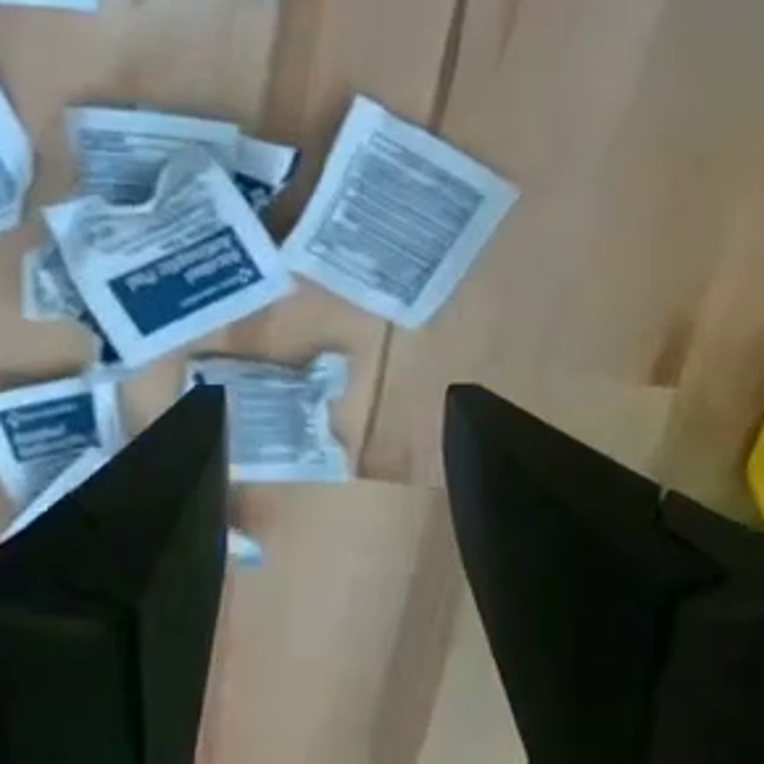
Q: If the gripper is at the image centre, which way, right or left, must it move in the image to get away from the blue-printed packet at (169, 259)?
A: Right.
Q: Stitching this image onto the right end of a panorama, would the blue-printed packet at (169, 259) sit nearer the stitch line than the far edge?
A: Yes.
